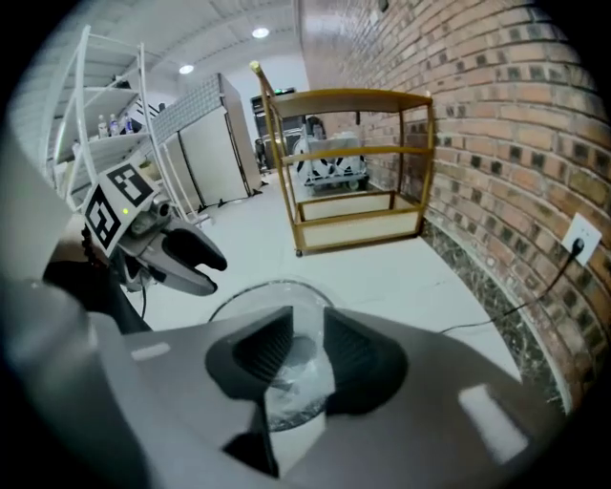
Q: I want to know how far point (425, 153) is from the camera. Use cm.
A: 45 cm
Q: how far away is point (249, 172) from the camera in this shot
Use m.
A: 1.96 m
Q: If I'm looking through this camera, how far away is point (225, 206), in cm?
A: 186 cm
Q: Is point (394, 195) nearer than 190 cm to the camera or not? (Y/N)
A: Y
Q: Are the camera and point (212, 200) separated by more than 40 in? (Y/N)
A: Y
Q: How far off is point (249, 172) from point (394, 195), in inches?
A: 77 in
